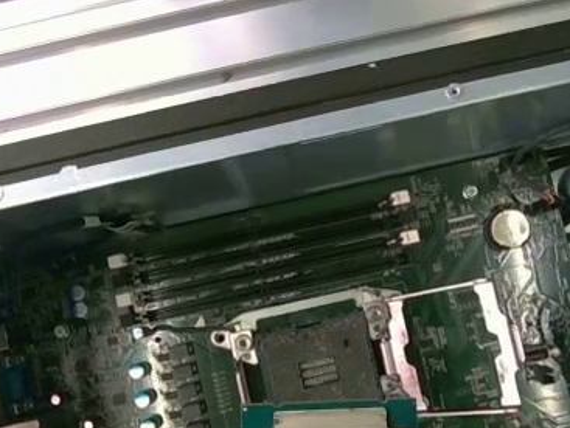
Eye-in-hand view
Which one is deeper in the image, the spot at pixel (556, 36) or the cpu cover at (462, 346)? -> cpu cover at (462, 346)
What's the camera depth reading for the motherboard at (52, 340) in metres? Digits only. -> 0.324
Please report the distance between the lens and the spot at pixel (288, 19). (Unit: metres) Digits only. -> 0.367
